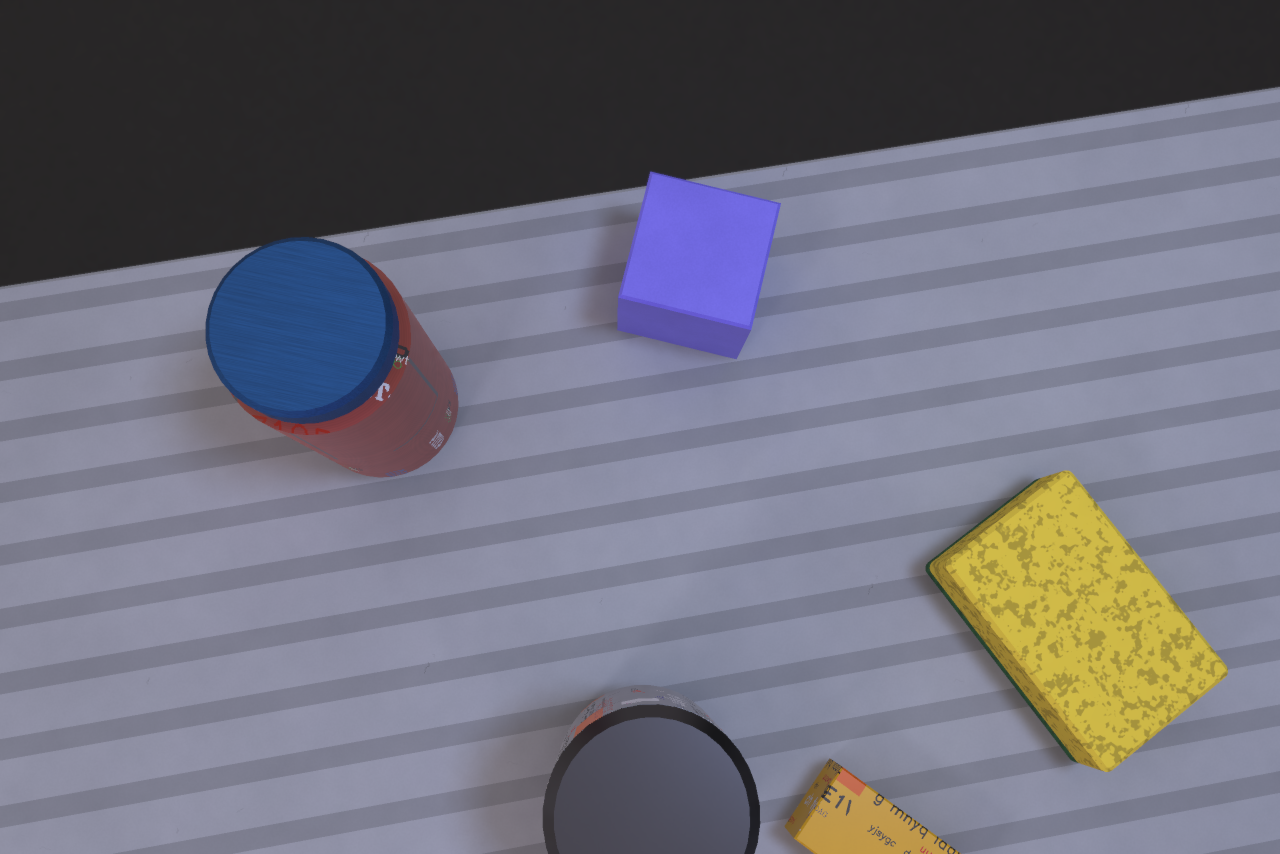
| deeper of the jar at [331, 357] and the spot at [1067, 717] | the spot at [1067, 717] |
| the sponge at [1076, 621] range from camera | 18.2in |
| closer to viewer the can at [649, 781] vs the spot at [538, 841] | the can at [649, 781] |
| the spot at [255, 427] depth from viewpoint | 19.8in |
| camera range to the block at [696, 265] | 18.1in |
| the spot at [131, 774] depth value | 18.7in |
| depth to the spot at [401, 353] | 14.9in |
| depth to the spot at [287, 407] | 14.0in |
